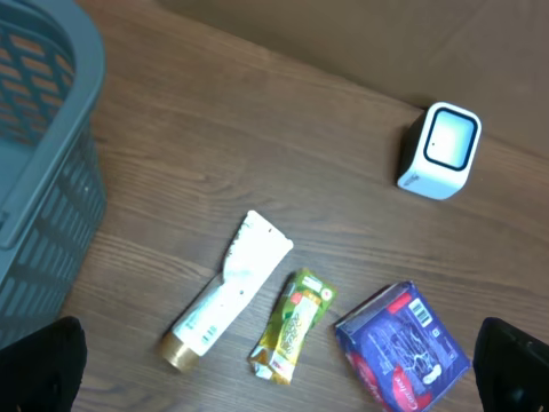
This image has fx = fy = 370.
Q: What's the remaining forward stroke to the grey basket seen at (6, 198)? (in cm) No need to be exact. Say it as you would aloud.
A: Twelve centimetres
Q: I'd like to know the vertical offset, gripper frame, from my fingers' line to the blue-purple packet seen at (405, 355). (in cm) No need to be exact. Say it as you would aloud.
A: Down by twenty-nine centimetres
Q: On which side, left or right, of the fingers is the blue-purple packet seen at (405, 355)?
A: Right
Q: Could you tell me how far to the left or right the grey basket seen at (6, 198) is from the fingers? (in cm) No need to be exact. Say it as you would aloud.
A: Left by fifteen centimetres
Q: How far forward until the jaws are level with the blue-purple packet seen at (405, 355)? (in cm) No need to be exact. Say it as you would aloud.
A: Twenty-five centimetres
